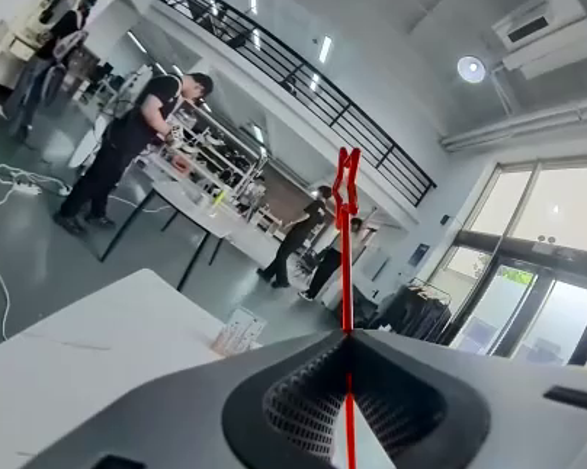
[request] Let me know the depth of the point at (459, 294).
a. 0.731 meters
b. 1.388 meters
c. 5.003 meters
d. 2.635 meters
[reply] d. 2.635 meters
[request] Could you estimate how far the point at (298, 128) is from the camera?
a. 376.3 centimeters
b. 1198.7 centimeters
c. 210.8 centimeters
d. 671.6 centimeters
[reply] a. 376.3 centimeters
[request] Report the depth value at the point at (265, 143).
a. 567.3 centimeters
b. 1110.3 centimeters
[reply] a. 567.3 centimeters
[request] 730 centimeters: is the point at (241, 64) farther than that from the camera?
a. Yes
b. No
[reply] b. No
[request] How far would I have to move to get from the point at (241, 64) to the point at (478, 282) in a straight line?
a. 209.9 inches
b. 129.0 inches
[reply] a. 209.9 inches
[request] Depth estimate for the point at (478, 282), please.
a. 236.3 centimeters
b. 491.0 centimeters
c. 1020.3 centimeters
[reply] a. 236.3 centimeters
